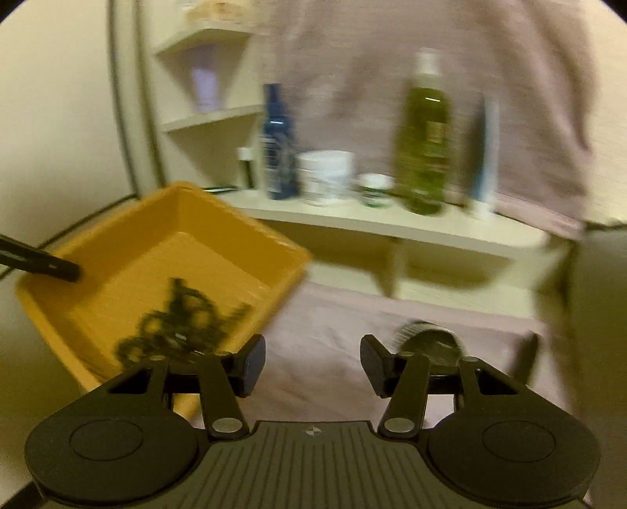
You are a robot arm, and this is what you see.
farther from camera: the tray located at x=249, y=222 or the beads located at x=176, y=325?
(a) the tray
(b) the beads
a
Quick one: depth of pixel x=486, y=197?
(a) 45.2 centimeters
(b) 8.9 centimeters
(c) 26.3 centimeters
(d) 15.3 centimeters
c
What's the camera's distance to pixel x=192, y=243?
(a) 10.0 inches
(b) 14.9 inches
b
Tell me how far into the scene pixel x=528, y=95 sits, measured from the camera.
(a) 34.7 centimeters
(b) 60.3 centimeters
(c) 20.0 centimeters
c
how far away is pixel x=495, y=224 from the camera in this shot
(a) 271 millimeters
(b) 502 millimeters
a
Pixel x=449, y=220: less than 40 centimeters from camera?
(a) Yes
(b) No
a
